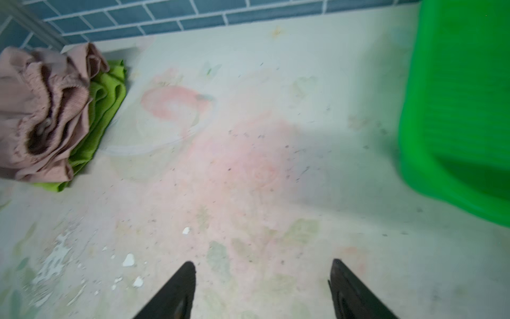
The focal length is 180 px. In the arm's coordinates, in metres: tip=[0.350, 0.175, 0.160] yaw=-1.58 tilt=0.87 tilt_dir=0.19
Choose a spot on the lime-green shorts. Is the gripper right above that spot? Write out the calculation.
Lime-green shorts: pixel (106, 96)
Spot straight below the gripper: (283, 253)
Gap right in the image ~ -0.335 m
Gap up in the image ~ 0.268 m
Image right, in the arm's axes = (cos(yaw), sin(yaw)) = (cos(-1.58), sin(-1.58)) = (-0.009, -1.000)
Image up, in the arm's axes = (-sin(yaw), cos(yaw)) = (1.000, -0.009)
Move = gap right * image right + gap up * image up = -0.335 * (-0.009, -1.000) + 0.268 * (1.000, -0.009) = (0.271, 0.333) m
Target = tip + move = (0.350, 0.175) + (0.271, 0.333) = (0.621, 0.508) m
Distance to move = sqrt(0.271**2 + 0.333**2) = 0.429 m
Lined up (within 0.02 m)? 0.429 >= 0.02, so no
